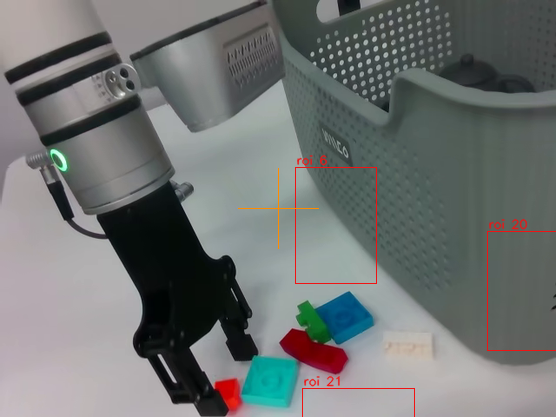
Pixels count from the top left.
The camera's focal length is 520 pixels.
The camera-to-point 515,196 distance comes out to 23.7 cm.
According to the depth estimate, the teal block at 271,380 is 34.9 cm from the camera.
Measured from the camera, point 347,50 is 53.6 cm away.
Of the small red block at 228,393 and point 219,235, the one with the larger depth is point 219,235.
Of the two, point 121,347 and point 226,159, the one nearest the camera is point 121,347.
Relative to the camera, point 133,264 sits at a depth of 29.5 cm.
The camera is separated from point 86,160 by 27.3 cm.
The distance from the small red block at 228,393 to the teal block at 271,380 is 2.9 cm.
